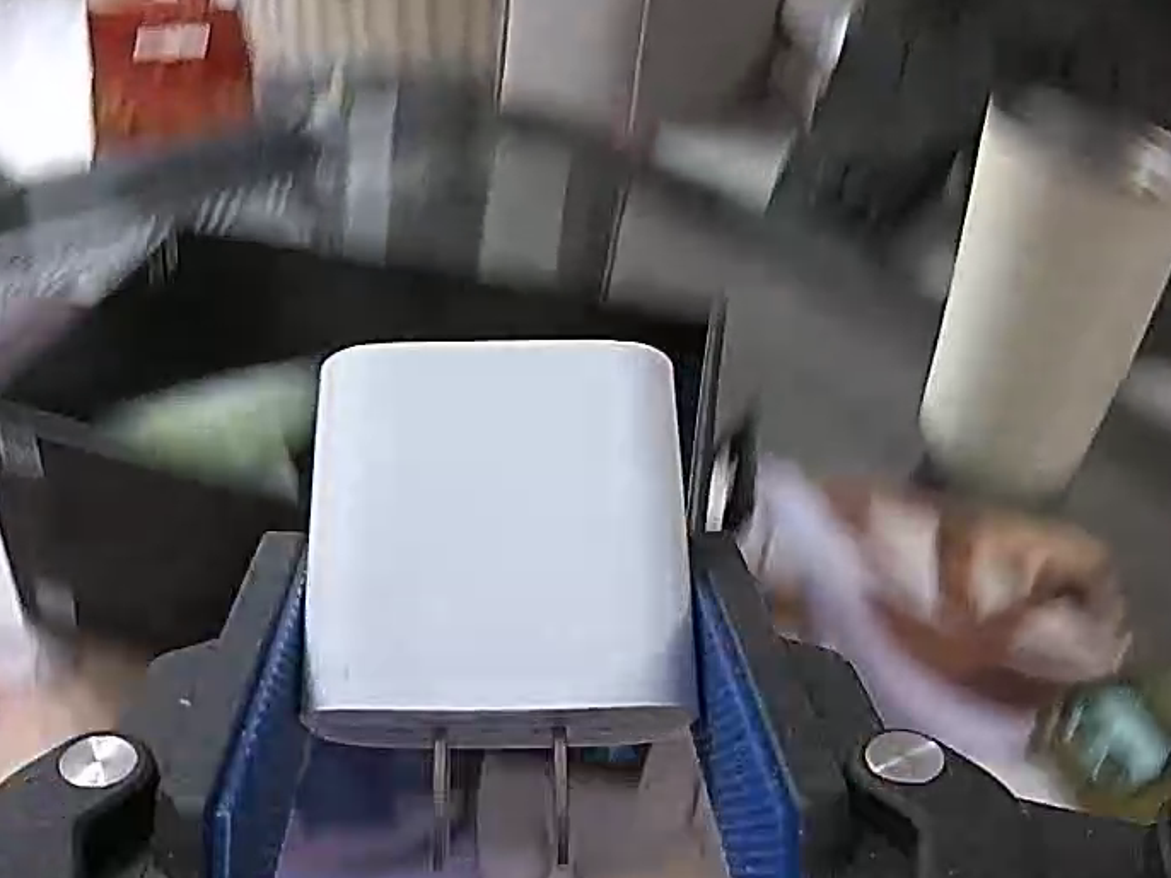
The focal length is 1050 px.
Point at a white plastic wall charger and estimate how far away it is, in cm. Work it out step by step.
Pixel: (499, 590)
Opposite edges: (308, 549), (687, 542)
Apparent size = √((687 - 308)² + (549 - 542)²) = 379 px
True size ≈ 4.1 cm
Depth = focal length × true size / apparent size = 1050 × 4.1 / 379 = 11.4 cm
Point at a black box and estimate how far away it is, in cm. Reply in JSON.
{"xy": [128, 552], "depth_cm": 24.4}
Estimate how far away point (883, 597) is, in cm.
31.1
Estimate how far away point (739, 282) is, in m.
0.520
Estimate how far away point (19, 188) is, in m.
0.537
